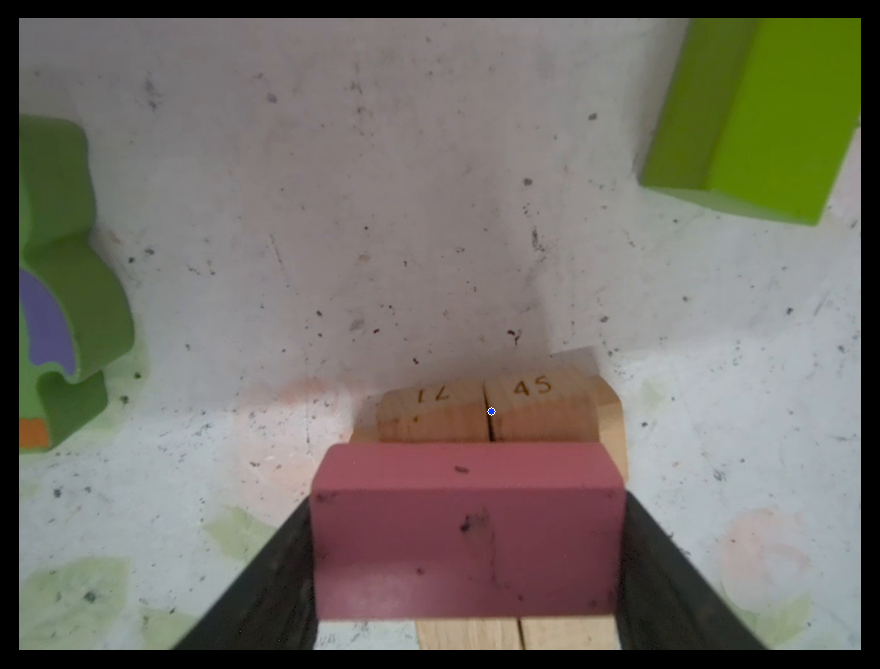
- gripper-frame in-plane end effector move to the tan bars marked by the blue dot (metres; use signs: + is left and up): -0.006, 0.018
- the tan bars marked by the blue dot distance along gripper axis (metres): 0.013
